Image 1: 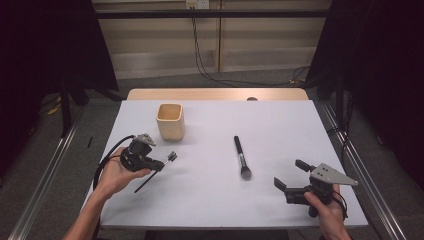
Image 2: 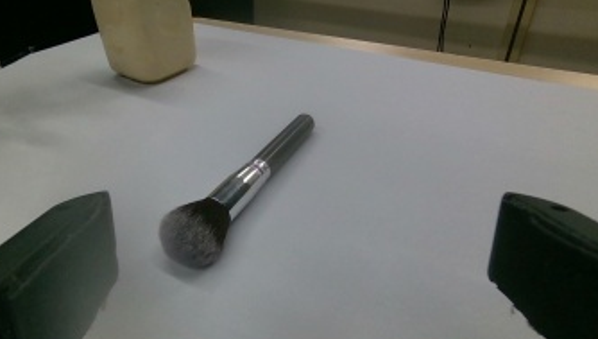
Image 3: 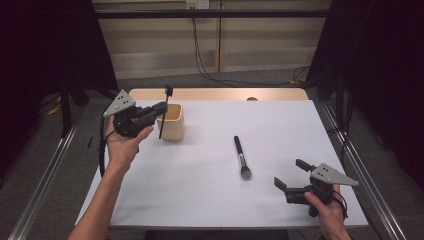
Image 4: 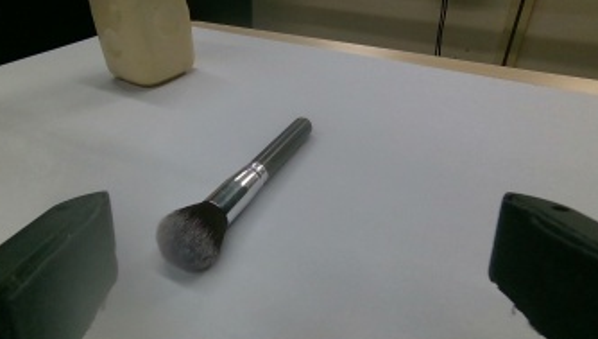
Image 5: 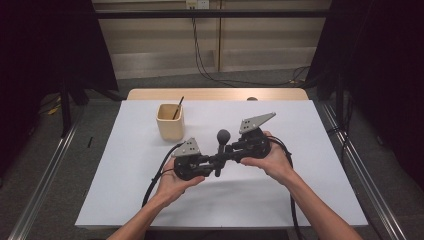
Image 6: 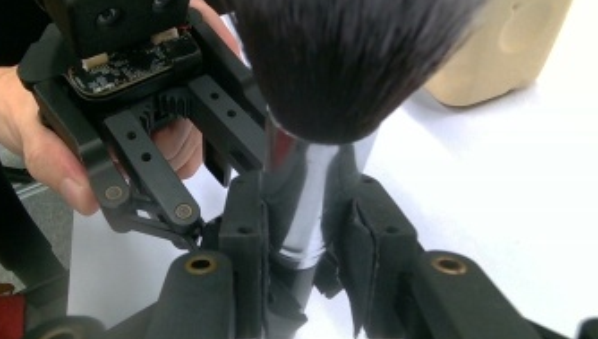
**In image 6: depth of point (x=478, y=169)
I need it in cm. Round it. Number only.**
26

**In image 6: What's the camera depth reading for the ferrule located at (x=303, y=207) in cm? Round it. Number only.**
8

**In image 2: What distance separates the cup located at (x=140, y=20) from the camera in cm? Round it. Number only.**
37

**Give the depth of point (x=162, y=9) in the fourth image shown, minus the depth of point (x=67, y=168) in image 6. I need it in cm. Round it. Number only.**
25

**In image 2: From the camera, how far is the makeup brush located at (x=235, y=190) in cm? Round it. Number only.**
23

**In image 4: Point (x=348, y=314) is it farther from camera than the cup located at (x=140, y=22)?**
nope

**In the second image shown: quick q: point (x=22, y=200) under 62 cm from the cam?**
yep

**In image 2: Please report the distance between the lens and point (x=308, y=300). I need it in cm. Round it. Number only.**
19

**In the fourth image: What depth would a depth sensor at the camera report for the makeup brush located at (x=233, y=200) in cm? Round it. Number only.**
23

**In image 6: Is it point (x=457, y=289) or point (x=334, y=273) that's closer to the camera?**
point (x=457, y=289)

